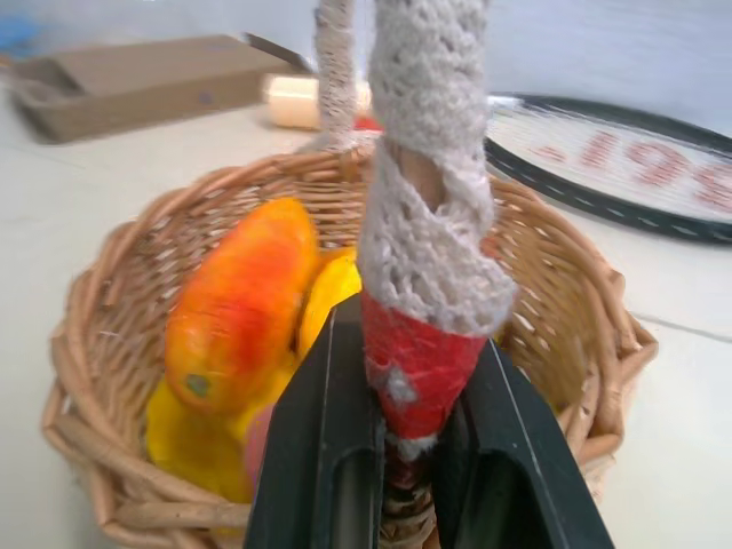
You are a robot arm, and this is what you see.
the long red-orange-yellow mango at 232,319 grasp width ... 4.3 cm
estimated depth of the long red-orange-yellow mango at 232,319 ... 16.0 cm
